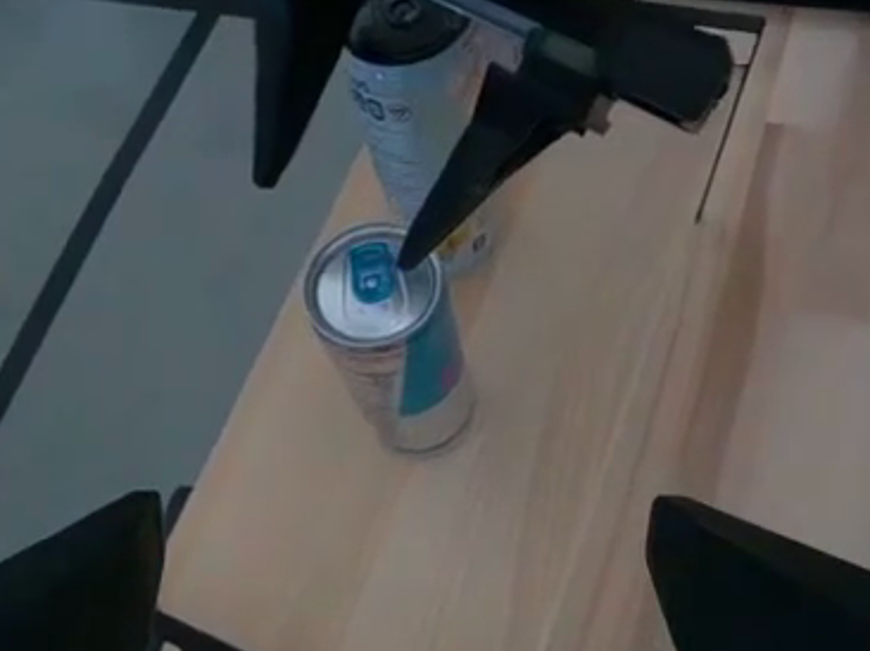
Q: Is the blue-tab can at pixel <381, 310> broader than 1 inch?
A) Yes B) No
A: A
Q: What should the robot do to move the pale can at pixel <417, 43> to where the blue-tab can at pixel <381, 310> is? Give the distances along the camera's left/right, up/down and forward/back.
A) 1 inch to the left, 4 inches down, 0 inches back B) 1 inch to the left, 4 inches up, 0 inches back
A: A
